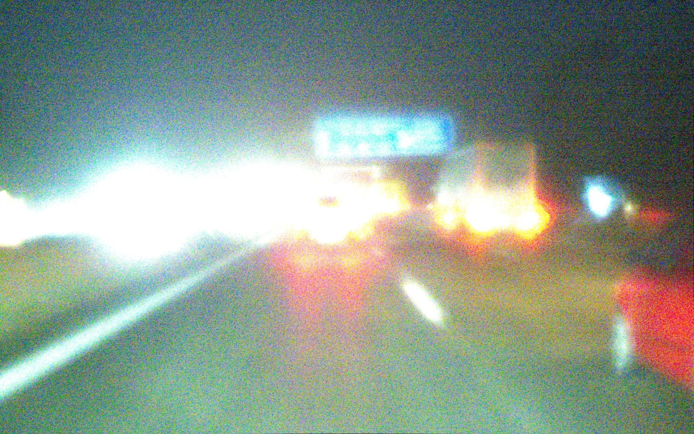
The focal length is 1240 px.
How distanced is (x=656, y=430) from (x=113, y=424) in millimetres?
3616

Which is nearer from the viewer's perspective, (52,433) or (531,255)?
(52,433)

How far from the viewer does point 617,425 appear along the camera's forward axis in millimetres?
8454

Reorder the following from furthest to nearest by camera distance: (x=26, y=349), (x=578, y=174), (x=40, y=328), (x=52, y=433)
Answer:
(x=578, y=174) → (x=40, y=328) → (x=26, y=349) → (x=52, y=433)

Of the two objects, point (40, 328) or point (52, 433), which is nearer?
point (52, 433)

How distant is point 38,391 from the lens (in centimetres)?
993

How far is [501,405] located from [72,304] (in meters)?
8.61

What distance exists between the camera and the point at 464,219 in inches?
2434

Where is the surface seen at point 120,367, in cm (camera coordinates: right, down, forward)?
(-196, 135, 1084)

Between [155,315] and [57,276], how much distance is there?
137 centimetres

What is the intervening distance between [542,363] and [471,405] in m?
2.49

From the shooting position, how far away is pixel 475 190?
5112 centimetres

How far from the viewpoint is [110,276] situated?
19.3 m

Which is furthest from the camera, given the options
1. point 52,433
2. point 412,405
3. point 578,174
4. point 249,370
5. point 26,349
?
point 578,174

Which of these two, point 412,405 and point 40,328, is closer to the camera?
point 412,405

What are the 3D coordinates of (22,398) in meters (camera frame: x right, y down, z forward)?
(-2.49, 1.43, 9.58)

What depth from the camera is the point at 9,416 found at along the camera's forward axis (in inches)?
330

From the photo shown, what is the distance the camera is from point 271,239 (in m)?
33.0

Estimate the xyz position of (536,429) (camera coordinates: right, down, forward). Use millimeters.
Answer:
(1289, 1444, 8311)

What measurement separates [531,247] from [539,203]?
187cm

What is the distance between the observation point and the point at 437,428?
819cm

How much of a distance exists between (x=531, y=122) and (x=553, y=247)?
17.2ft

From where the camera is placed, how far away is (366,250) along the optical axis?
33016 millimetres
